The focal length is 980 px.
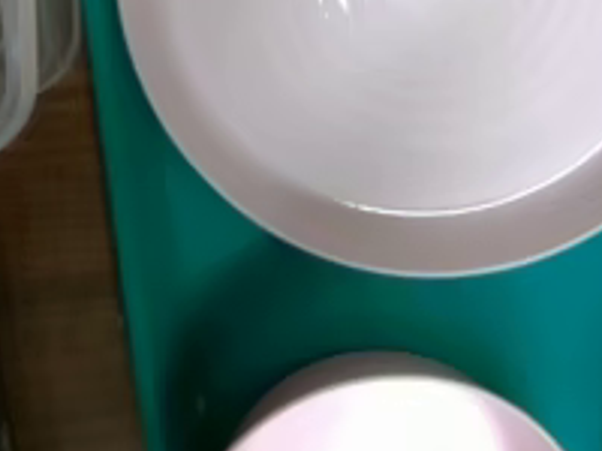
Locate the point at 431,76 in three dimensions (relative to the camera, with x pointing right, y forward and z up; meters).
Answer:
(0.040, 0.297, 0.046)

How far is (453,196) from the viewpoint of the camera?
0.306 metres

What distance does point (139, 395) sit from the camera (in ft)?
1.013

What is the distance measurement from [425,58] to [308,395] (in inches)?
4.16

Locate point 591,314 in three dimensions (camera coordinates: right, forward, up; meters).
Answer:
(0.096, 0.325, -0.029)

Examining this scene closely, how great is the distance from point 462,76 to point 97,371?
0.149 m

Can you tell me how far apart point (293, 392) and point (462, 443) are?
6.5cm

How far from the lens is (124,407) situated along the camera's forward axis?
32.6 centimetres

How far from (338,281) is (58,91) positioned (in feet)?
0.347

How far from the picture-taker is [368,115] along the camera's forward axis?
299 mm

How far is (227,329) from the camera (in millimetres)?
319

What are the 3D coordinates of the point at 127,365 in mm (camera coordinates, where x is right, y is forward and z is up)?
(-56, 322, -44)

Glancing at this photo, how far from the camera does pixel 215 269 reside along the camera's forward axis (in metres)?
0.313

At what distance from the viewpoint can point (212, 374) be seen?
0.322m

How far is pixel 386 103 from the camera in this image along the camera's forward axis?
29.8 cm

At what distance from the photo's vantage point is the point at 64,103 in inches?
11.75

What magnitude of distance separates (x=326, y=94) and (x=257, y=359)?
90mm
